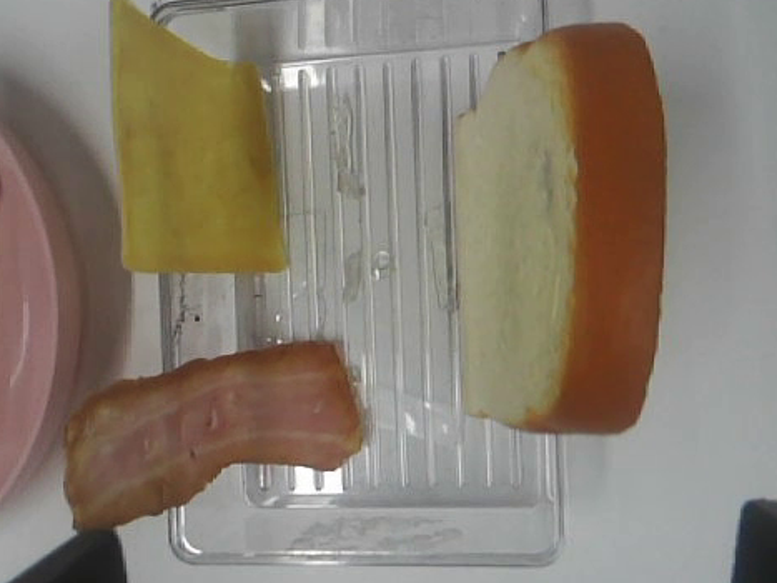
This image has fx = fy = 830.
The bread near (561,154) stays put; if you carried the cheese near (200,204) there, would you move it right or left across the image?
right
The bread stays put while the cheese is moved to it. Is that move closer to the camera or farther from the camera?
closer
